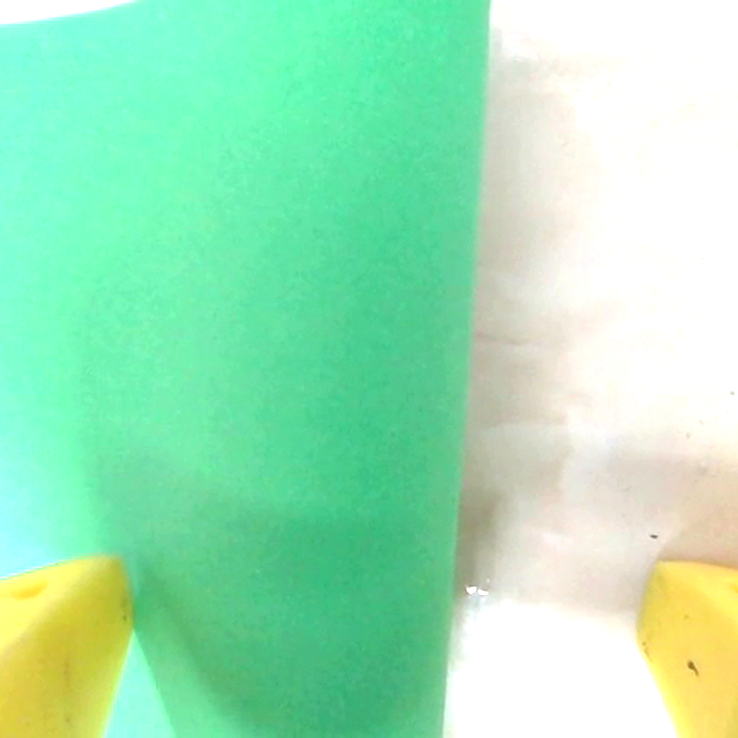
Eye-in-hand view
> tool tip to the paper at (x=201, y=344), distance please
4.2 centimeters.
